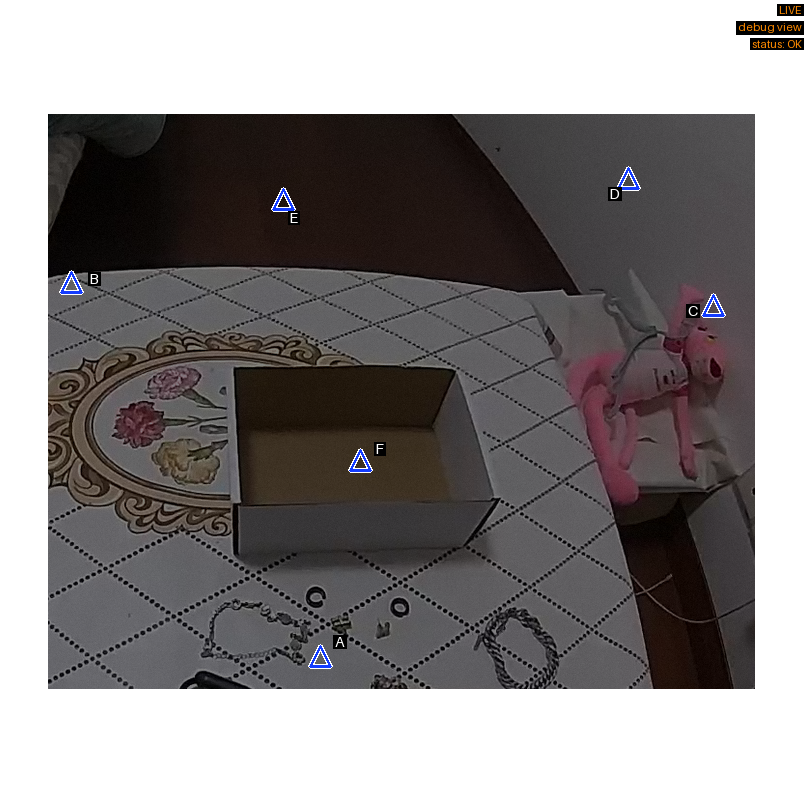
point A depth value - 35.9 cm.
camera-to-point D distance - 115.7 cm.
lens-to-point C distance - 95.2 cm.
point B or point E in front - Point B.
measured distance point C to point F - 80.7 cm.
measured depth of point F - 46.7 cm.
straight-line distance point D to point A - 117.8 cm.
